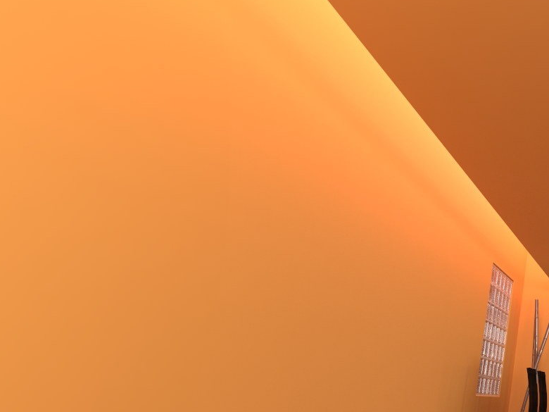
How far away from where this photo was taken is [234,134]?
228 cm

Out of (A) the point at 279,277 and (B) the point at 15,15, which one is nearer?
(B) the point at 15,15

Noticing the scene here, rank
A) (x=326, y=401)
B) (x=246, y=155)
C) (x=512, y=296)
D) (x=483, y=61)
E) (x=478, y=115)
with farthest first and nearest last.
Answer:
(x=512, y=296)
(x=326, y=401)
(x=478, y=115)
(x=246, y=155)
(x=483, y=61)

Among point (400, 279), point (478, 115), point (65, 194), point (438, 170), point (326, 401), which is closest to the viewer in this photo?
point (65, 194)

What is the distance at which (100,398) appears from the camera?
1805 millimetres

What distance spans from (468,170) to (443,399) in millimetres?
2244

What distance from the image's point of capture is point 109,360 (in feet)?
5.99

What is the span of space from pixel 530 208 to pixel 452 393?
6.22 ft

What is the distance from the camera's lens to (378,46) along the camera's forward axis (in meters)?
2.17

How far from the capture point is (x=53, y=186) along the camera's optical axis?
64.3 inches

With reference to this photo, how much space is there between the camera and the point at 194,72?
6.82ft

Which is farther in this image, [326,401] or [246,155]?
[326,401]

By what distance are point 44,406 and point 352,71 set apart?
211 centimetres

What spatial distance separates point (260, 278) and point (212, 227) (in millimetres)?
387

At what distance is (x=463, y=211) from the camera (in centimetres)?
489

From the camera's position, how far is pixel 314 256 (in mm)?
2852

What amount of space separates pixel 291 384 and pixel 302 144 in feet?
3.48

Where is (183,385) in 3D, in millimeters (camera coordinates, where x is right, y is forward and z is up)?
(-310, 2117, -611)

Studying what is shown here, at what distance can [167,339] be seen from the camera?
2034mm

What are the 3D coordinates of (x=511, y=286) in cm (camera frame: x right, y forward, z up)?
(258, 673, -88)

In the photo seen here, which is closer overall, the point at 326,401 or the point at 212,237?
the point at 212,237

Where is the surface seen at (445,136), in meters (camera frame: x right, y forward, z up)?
(0.79, 2.89, 0.32)

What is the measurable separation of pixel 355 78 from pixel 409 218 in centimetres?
115
